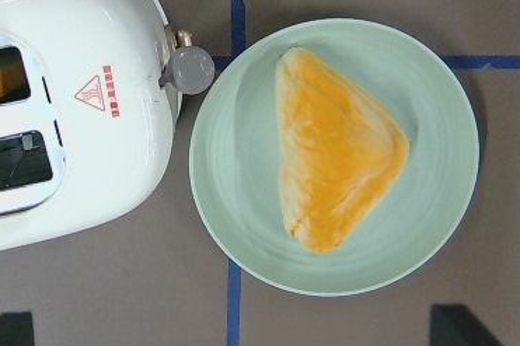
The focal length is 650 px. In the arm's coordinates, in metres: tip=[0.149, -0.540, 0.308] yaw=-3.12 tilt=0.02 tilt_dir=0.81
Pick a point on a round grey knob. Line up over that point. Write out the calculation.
Round grey knob: pixel (188, 70)
Where the gripper would land: (205, 125)
Offset right in the picture ≈ -0.010 m
Offset up in the picture ≈ 0.048 m
Picture right, in the arm's axes = (cos(yaw), sin(yaw)) = (cos(-3.12), sin(-3.12)) = (-1.000, -0.022)
Picture up, in the arm's axes = (-sin(yaw), cos(yaw)) = (0.022, -1.000)
Move = offset right · picture right + offset up · picture up = -0.010 · (-1.000, -0.022) + 0.048 · (0.022, -1.000) = (0.011, -0.048) m
Goal = tip + move = (0.149, -0.540) + (0.011, -0.048) = (0.160, -0.588) m
Length of the move = √(0.011² + (-0.048)²) = 0.049 m
Lined up before moving (within 0.02 m)? 0.049 ≥ 0.02, so no
